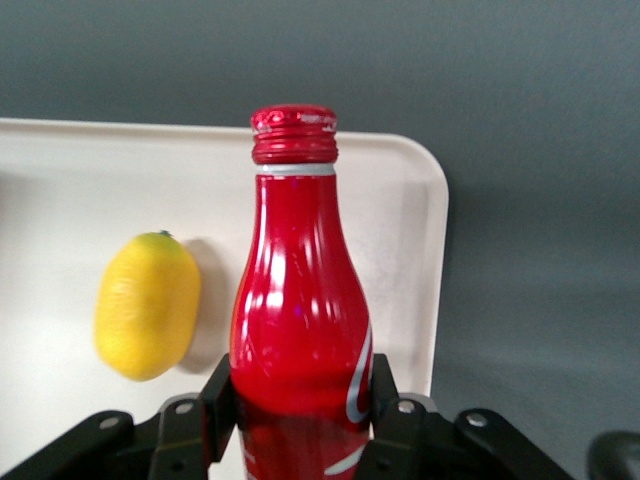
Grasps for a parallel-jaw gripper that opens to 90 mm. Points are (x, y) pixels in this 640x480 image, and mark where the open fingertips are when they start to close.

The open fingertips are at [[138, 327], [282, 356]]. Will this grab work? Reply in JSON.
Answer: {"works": false, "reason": "finger_hits_object"}

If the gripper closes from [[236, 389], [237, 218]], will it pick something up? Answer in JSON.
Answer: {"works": false, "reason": "misses"}

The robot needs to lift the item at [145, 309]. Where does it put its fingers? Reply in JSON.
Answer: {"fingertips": [[151, 385], [154, 219]]}

